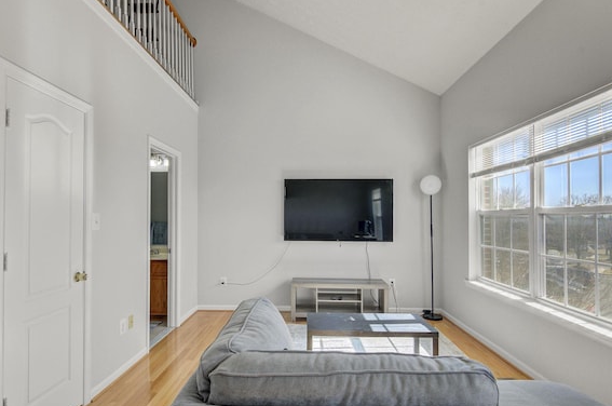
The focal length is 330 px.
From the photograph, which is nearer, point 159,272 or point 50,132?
point 50,132

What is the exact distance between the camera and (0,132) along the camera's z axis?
159 centimetres

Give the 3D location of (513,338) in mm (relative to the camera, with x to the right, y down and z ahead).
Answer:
(1799, 1183, 2973)

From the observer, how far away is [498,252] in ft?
11.2

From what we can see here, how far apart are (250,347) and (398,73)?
425cm

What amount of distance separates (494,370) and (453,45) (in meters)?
3.07

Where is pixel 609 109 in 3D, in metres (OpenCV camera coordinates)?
(1.86, -0.57, 2.15)

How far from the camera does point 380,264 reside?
4.52 meters

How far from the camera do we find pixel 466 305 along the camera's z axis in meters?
3.84

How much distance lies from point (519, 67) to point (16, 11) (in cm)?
351

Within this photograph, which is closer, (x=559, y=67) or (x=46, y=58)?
(x=46, y=58)

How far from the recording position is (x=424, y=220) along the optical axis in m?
4.53

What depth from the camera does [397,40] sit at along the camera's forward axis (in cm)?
380

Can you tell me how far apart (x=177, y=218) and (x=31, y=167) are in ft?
6.91

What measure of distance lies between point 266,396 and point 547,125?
2897 millimetres

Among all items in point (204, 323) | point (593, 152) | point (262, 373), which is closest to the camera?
point (262, 373)

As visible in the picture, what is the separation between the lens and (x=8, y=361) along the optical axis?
1.62 m

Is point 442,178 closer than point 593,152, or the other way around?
point 593,152

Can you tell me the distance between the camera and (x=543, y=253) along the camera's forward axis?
2.76 m

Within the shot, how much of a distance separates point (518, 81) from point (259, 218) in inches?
125

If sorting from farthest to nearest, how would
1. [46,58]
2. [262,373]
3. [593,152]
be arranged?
[593,152] > [46,58] > [262,373]

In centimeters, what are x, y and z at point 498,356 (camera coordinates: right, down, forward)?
(176, 142, 313)

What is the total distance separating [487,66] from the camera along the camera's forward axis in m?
3.41
